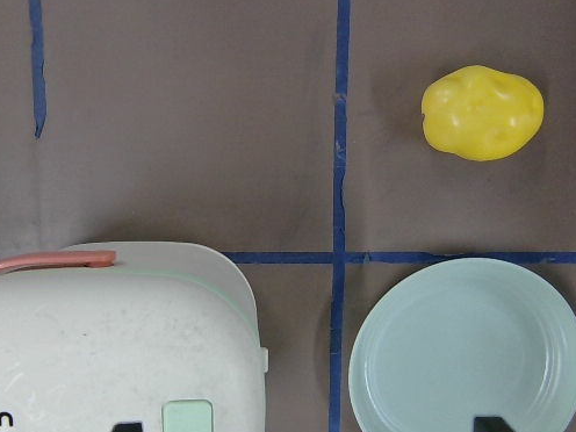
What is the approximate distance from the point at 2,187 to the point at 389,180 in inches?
12.51

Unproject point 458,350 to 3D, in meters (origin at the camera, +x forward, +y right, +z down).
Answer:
(0.463, 0.146, 0.115)

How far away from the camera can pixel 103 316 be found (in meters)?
0.270

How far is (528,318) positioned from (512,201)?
0.101 metres

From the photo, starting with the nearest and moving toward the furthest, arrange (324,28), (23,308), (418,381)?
(23,308)
(324,28)
(418,381)

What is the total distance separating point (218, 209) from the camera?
17.47 inches

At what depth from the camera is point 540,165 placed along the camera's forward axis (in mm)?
453

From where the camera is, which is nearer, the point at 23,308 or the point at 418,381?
the point at 23,308

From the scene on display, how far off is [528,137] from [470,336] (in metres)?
0.171

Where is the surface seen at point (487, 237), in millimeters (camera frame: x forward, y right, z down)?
(458, 168, 18)

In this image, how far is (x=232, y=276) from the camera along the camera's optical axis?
0.398m

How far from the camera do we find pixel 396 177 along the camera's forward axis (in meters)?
0.448

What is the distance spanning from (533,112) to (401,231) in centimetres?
13.4

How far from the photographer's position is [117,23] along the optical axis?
0.423m

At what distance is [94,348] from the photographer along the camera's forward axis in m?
0.267

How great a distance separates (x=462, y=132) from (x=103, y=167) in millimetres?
282

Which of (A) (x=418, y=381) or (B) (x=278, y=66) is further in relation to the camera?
(A) (x=418, y=381)

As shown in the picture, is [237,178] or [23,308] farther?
[237,178]

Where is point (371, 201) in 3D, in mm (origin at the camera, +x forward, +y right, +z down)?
(450, 69, -12)

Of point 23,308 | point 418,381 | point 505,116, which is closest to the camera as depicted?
point 23,308

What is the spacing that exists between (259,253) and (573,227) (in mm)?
266

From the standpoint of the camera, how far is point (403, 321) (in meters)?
0.454

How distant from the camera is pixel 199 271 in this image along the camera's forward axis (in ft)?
1.086
